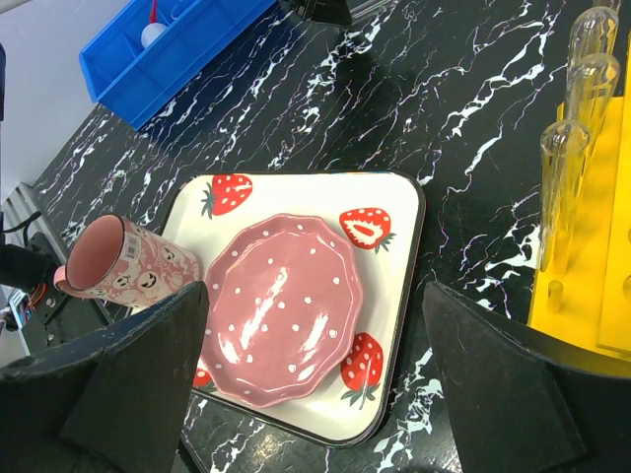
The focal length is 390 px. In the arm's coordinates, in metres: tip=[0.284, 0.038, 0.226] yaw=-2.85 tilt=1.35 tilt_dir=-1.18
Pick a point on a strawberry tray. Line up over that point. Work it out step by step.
Strawberry tray: at (376, 209)
Going straight down, the gripper lands at: (422, 366)
Gap right in the image ≈ -0.028 m
Gap up in the image ≈ 0.158 m
Image right, in the arm's axes = (cos(yaw), sin(yaw)) = (cos(-2.85), sin(-2.85)) = (-0.958, -0.287)
Image up, in the arm's axes = (-sin(yaw), cos(yaw)) = (0.287, -0.958)
Move = gap right * image right + gap up * image up = -0.028 * (-0.958, -0.287) + 0.158 * (0.287, -0.958) = (0.072, -0.143) m
Goal = tip + move = (0.284, 0.038) + (0.072, -0.143) = (0.356, -0.105) m
Distance to move = sqrt(0.072^2 + (-0.143)^2) = 0.160 m
Already lined up (within 0.02 m)? 0.160 >= 0.02, so no
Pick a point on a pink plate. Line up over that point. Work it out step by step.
Pink plate: at (286, 293)
Going straight down, the gripper lands at: (422, 366)
Gap right in the image ≈ -0.127 m
Gap up in the image ≈ 0.080 m
Image right, in the arm's axes = (cos(yaw), sin(yaw)) = (cos(-2.85), sin(-2.85)) = (-0.958, -0.287)
Image up, in the arm's axes = (-sin(yaw), cos(yaw)) = (0.287, -0.958)
Move = gap right * image right + gap up * image up = -0.127 * (-0.958, -0.287) + 0.080 * (0.287, -0.958) = (0.145, -0.040) m
Goal = tip + move = (0.284, 0.038) + (0.145, -0.040) = (0.429, -0.002) m
Distance to move = sqrt(0.145^2 + (-0.040)^2) = 0.150 m
Already lined up (within 0.02 m)? 0.150 >= 0.02, so no
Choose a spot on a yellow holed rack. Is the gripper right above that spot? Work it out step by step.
Yellow holed rack: at (582, 304)
Going straight down, the gripper lands at: (422, 366)
Gap right in the image ≈ 0.124 m
Gap up in the image ≈ 0.032 m
Image right, in the arm's axes = (cos(yaw), sin(yaw)) = (cos(-2.85), sin(-2.85)) = (-0.958, -0.287)
Image up, in the arm's axes = (-sin(yaw), cos(yaw)) = (0.287, -0.958)
Move = gap right * image right + gap up * image up = 0.124 * (-0.958, -0.287) + 0.032 * (0.287, -0.958) = (-0.110, -0.066) m
Goal = tip + move = (0.284, 0.038) + (-0.110, -0.066) = (0.174, -0.028) m
Distance to move = sqrt((-0.110)^2 + (-0.066)^2) = 0.128 m
Lined up (within 0.02 m)? 0.128 >= 0.02, so no
